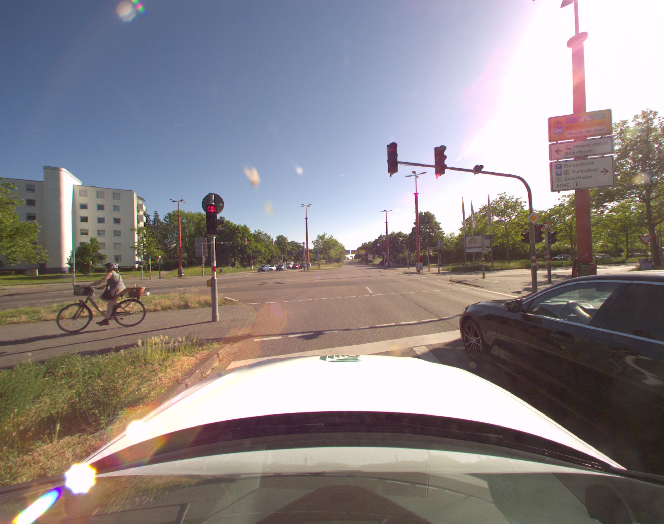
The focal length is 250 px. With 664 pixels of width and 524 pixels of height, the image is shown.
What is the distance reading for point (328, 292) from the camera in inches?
499

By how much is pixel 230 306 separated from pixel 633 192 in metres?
37.9

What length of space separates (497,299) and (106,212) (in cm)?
7429

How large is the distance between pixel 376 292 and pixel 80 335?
1037 cm

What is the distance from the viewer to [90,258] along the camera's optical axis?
44.3 meters

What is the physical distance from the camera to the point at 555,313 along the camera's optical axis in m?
2.70

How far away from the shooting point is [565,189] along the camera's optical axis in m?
9.62

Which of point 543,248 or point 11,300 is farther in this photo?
point 543,248

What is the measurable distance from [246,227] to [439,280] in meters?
58.1

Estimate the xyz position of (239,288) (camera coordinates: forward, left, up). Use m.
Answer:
(15.43, 6.01, -1.75)

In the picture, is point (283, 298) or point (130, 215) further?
point (130, 215)

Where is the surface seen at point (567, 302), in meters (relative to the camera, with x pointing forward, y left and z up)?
(2.73, -2.54, -0.46)

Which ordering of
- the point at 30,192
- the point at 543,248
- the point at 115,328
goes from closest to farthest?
the point at 115,328 → the point at 30,192 → the point at 543,248

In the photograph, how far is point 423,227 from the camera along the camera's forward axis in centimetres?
6407

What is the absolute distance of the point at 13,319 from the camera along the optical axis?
7.81m

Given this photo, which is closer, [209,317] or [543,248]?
[209,317]

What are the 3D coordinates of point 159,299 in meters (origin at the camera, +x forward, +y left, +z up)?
(9.98, 7.11, -1.54)

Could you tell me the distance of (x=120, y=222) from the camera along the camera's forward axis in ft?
183

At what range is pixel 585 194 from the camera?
27.1m

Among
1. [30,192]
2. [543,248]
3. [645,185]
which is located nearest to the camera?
[645,185]

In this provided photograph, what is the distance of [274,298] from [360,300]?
3.91m

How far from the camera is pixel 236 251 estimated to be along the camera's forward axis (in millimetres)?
68221

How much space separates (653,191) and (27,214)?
9386 centimetres
